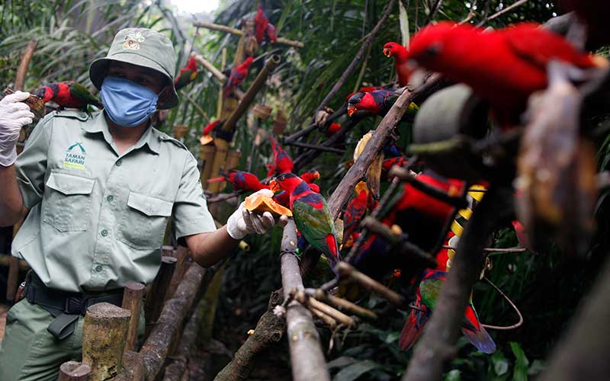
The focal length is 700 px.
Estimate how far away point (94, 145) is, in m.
2.267
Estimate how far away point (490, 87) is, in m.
1.146
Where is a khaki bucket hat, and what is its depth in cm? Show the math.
Pixel: (140, 56)
Endpoints: (93, 61), (175, 62)
Apparent size = √((175 - 93)² + (62 - 61)²) = 82 px
Actual size ≈ 27.0 cm
Distance = focal length × actual size / apparent size = 700 × 27.0 / 82 = 230.5 cm
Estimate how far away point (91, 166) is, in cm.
222.9
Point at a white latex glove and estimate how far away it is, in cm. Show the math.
Pixel: (252, 220)
Endpoints: (226, 228), (285, 216)
Apparent size = √((285 - 226)² + (228 - 216)²) = 60 px
Actual size ≈ 17.5 cm
Distance = focal length × actual size / apparent size = 700 × 17.5 / 60 = 204.2 cm
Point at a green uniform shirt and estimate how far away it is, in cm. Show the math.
Pixel: (102, 202)
Endpoints: (26, 206), (203, 194)
Apparent size = √((203 - 26)² + (206 - 194)²) = 177 px
Actual size ≈ 56.4 cm
Distance = focal length × actual size / apparent size = 700 × 56.4 / 177 = 223.1 cm
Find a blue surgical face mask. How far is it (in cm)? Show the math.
Pixel: (127, 101)
Endpoints: (101, 89), (152, 113)
Apparent size = √((152 - 101)² + (113 - 89)²) = 56 px
Actual size ≈ 18.0 cm
Distance = focal length × actual size / apparent size = 700 × 18.0 / 56 = 225.0 cm
